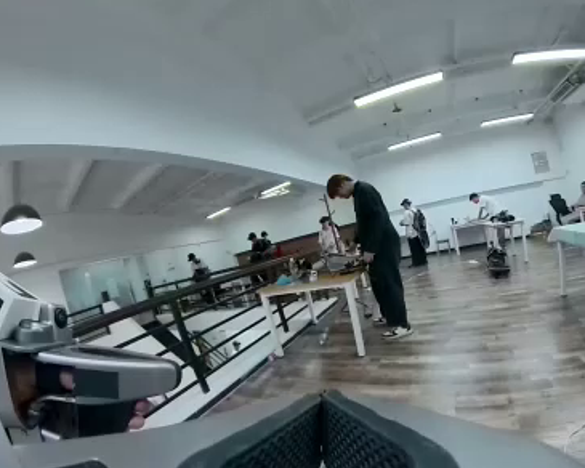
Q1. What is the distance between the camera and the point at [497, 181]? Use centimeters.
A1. 517.1 cm

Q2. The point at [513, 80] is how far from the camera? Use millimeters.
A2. 3431 mm

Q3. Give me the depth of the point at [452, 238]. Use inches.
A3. 230.3 in

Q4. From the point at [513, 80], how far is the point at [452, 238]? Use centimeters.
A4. 414.3 cm

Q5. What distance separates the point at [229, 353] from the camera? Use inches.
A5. 102.5 in

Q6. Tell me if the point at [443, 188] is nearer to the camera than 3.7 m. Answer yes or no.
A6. No

